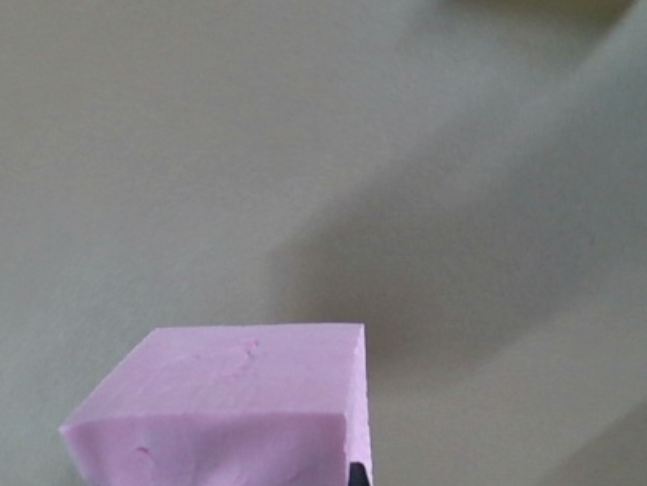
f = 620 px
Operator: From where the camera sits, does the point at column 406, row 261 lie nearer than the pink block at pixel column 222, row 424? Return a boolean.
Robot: False
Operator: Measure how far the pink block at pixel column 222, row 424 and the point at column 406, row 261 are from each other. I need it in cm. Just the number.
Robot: 13.4
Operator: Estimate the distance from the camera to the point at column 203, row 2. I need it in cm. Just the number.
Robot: 23.5
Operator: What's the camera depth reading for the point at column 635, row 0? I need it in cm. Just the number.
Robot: 22.5
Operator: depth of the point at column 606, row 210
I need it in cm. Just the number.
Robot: 23.4
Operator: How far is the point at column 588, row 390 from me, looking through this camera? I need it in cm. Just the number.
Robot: 24.3
